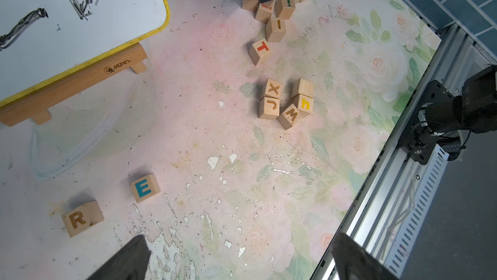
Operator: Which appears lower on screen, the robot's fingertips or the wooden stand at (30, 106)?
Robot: the robot's fingertips
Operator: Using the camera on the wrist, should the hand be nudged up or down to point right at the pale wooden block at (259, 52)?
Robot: up
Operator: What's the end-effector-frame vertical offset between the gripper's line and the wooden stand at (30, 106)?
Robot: up 0.003 m
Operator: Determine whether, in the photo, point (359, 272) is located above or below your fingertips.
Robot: below
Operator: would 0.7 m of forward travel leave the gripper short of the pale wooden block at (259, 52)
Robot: no
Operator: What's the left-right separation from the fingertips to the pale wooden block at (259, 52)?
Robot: right 0.037 m
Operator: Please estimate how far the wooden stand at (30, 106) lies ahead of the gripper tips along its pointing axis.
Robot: 0.166 m
